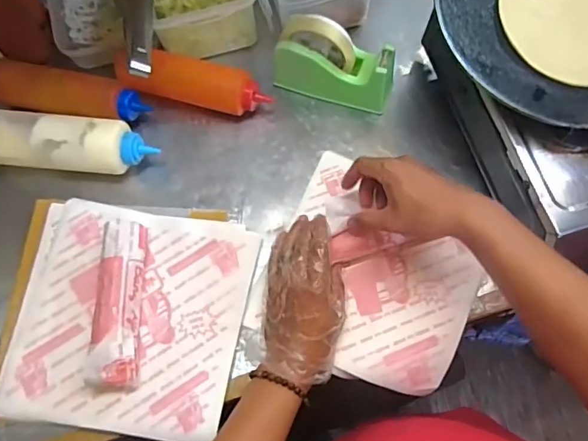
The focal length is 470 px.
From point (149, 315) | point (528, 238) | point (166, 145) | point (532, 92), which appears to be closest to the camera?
point (528, 238)

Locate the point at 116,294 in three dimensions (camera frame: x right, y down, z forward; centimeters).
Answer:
(-19.8, 8.3, 54.7)

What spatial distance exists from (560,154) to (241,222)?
1.268ft

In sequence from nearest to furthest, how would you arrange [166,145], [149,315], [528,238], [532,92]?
1. [528,238]
2. [532,92]
3. [149,315]
4. [166,145]

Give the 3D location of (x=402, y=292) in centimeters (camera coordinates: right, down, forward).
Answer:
(13.5, 8.9, 57.5)

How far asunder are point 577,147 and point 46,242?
634 millimetres

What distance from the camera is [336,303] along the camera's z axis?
0.535 metres

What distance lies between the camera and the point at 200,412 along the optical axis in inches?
21.07

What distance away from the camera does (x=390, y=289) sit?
0.579 meters

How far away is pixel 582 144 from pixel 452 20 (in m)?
0.198

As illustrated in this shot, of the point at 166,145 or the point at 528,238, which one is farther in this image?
the point at 166,145

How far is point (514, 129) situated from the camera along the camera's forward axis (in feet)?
1.679

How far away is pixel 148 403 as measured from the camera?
0.540 metres

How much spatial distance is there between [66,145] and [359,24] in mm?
430

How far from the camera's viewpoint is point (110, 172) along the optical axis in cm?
59.9

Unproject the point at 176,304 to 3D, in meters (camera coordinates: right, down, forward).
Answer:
(-0.138, 0.100, 0.577)

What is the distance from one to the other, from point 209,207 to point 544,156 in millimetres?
408

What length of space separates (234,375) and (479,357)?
1.114m

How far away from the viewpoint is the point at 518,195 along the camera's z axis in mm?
526

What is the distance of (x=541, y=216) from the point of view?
1.625 feet

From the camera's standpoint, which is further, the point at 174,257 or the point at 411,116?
the point at 411,116

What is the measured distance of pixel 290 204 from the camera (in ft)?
2.044

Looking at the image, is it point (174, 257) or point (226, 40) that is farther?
point (226, 40)
